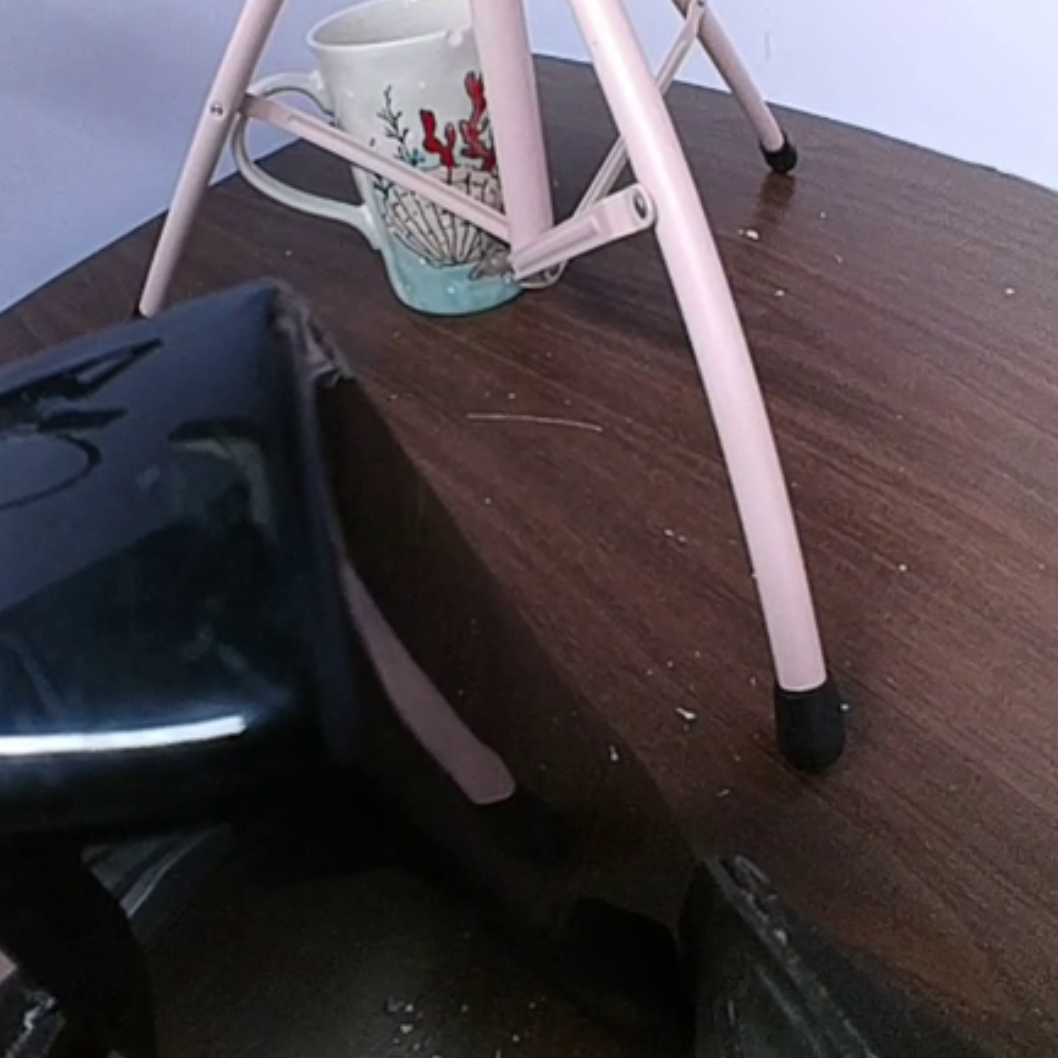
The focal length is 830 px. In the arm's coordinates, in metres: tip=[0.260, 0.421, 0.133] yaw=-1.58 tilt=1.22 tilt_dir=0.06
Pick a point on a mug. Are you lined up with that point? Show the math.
Mug: pixel (394, 81)
Going straight down, the gripper lands at: (432, 914)
Gap right in the image ≈ -0.008 m
Gap up in the image ≈ 0.296 m
Image right, in the arm's axes = (cos(yaw), sin(yaw)) = (cos(-1.58), sin(-1.58)) = (-0.009, -1.000)
Image up, in the arm's axes = (-sin(yaw), cos(yaw)) = (1.000, -0.009)
Move = gap right × image right + gap up × image up = -0.008 × (-0.009, -1.000) + 0.296 × (1.000, -0.009) = (0.296, 0.005) m
Goal = tip + move = (0.260, 0.421) + (0.296, 0.005) = (0.556, 0.426) m
Distance to move = √(0.296² + 0.005²) = 0.296 m
Lined up (within 0.02 m)? 0.296 ≥ 0.02, so no
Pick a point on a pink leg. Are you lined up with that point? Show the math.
Pink leg: pixel (265, 3)
Going straight down, the gripper lands at: (432, 914)
Gap right in the image ≈ -0.046 m
Gap up in the image ≈ 0.285 m
Image right, in the arm's axes = (cos(yaw), sin(yaw)) = (cos(-1.58), sin(-1.58)) = (-0.009, -1.000)
Image up, in the arm's axes = (-sin(yaw), cos(yaw)) = (1.000, -0.009)
Move = gap right × image right + gap up × image up = -0.046 × (-0.009, -1.000) + 0.285 × (1.000, -0.009) = (0.285, 0.043) m
Goal = tip + move = (0.260, 0.421) + (0.285, 0.043) = (0.545, 0.464) m
Distance to move = √(0.285² + 0.043²) = 0.288 m
Lined up (within 0.02 m)? 0.288 ≥ 0.02, so no
